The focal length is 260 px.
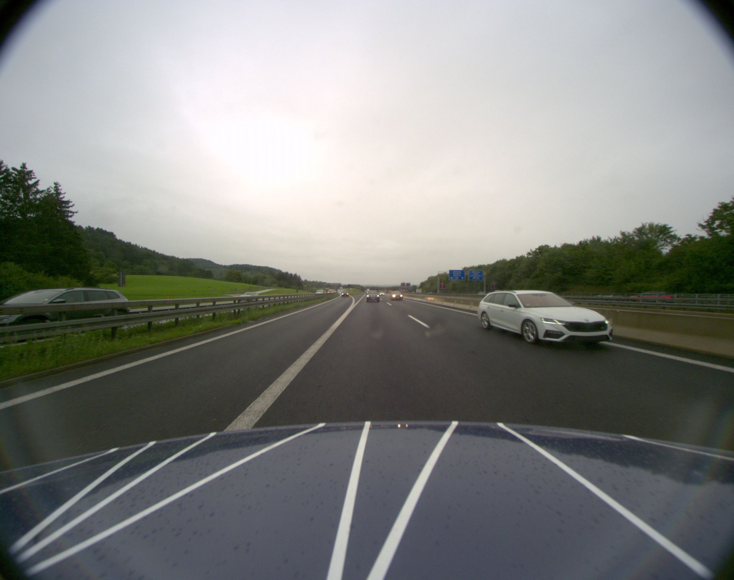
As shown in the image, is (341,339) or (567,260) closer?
(341,339)

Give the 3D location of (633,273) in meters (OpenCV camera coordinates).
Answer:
(46.33, -3.28, 45.00)

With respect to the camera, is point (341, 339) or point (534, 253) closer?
point (341, 339)

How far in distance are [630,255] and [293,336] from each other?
63.2 metres

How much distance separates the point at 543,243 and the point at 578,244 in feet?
40.7

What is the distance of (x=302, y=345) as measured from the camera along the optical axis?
8209mm

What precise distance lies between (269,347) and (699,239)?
203ft

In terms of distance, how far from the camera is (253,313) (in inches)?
656

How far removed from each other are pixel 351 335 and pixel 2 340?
26.6 feet

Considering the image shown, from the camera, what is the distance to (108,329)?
7.27 m

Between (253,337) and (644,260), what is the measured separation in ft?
199

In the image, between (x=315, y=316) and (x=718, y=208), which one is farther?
(x=718, y=208)

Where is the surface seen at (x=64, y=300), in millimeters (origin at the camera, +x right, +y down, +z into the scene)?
(-10128, 245, 8591)

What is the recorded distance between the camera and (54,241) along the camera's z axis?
37.8 m

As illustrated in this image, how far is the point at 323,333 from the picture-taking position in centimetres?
1025

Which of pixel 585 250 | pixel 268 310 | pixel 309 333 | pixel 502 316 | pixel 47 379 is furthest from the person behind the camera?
pixel 585 250

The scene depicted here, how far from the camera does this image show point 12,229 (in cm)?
3403

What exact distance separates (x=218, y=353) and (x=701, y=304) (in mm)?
32235

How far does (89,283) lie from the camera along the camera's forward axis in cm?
4205

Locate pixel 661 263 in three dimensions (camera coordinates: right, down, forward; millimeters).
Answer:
(46538, -4663, 40956)

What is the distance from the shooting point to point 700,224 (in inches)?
1462

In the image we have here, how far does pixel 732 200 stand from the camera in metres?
35.8

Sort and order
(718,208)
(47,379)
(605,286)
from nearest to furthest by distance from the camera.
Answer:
(47,379)
(718,208)
(605,286)
